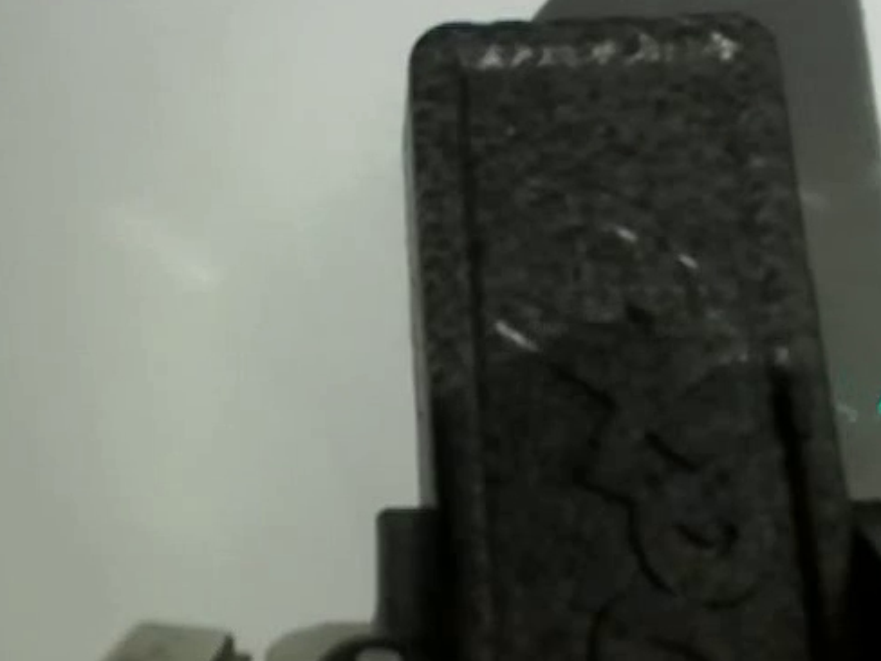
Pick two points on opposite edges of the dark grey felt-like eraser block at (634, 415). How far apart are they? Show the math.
Real size ≈ 4.8 cm
Edges: (427, 429), (829, 403)
Size in pixels = √((829 - 427)² + (429 - 403)²) = 403 px
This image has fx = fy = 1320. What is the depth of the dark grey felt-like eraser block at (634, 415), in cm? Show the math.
Distance from the camera = focal length · real size / size in pixels = 1320 · 4.8 / 403 = 15.7 cm
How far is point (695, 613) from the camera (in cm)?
14.7
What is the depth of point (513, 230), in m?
0.161
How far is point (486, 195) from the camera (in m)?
0.162
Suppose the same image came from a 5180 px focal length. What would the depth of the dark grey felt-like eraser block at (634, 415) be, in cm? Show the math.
Distance from the camera = focal length · real size / size in pixels = 5180 · 4.8 / 403 = 61.7 cm
